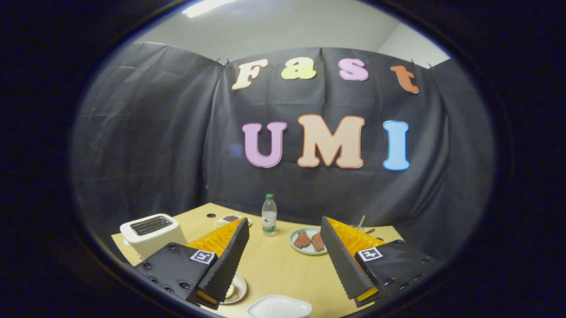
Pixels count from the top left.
The pale green plate seen at (297, 248) — depth, in inches?
About 17.9 in.

The wooden table seen at (274, 265) — depth, in inches?
About 14.6 in.

The spot at pixel (316, 234) — depth, in inches?
About 21.9 in.

